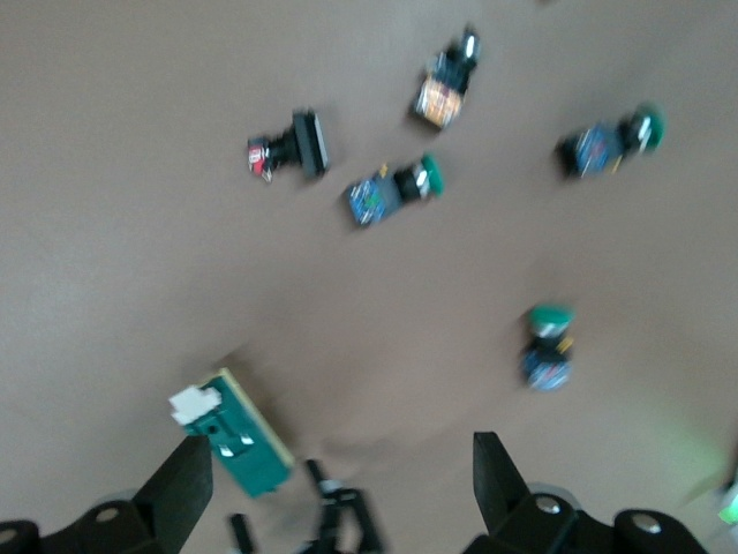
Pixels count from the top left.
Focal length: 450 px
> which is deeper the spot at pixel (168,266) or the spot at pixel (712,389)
spot at pixel (712,389)
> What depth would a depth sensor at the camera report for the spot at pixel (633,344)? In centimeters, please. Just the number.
46.2
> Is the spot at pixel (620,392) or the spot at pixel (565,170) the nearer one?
spot at pixel (565,170)
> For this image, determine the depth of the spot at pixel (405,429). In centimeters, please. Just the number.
44.8
